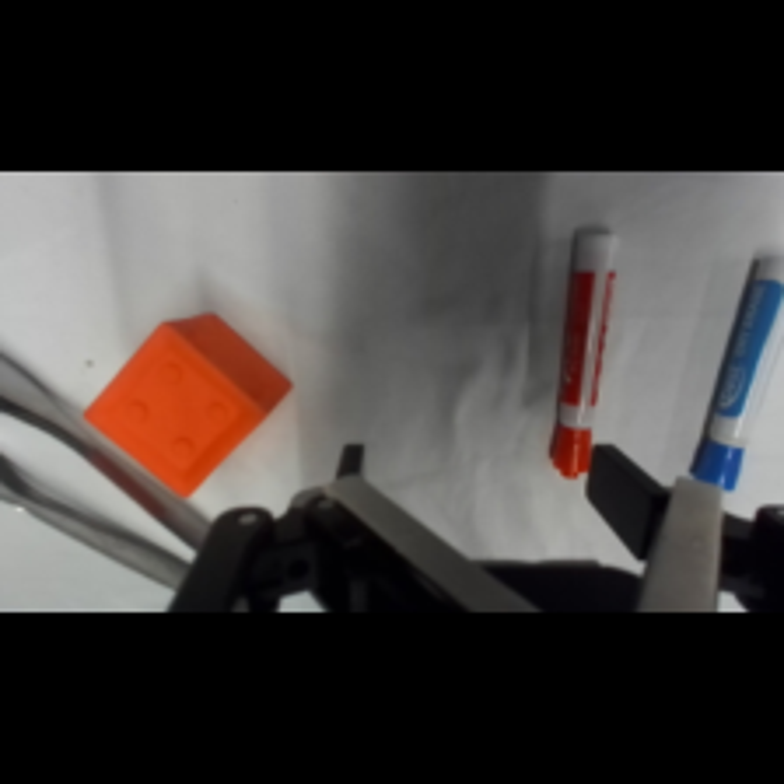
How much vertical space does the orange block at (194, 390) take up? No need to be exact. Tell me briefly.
The orange block at (194, 390) rises 51 mm from the table.
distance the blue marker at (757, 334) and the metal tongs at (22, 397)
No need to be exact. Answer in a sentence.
A straight line from the blue marker at (757, 334) to the metal tongs at (22, 397) would be 389 mm long.
